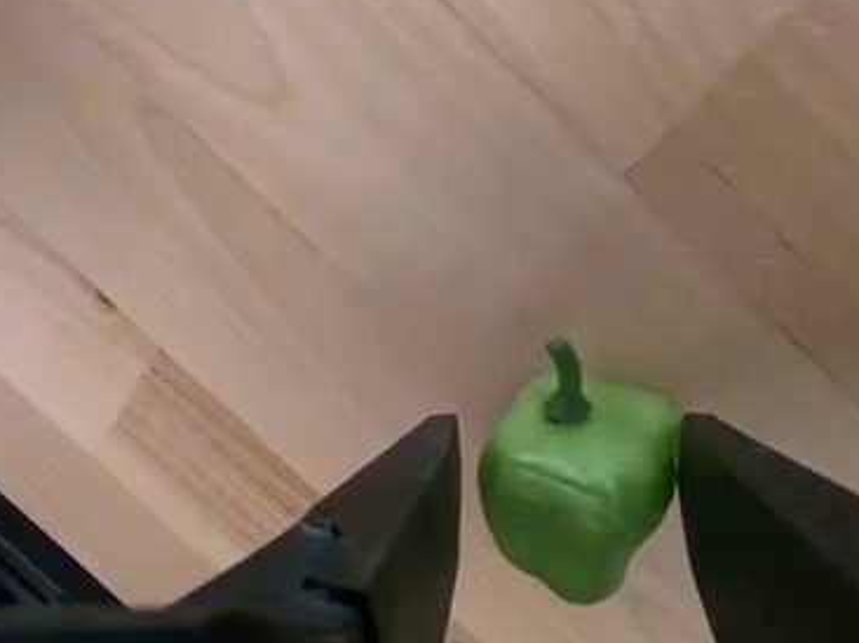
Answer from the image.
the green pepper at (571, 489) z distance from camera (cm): 10
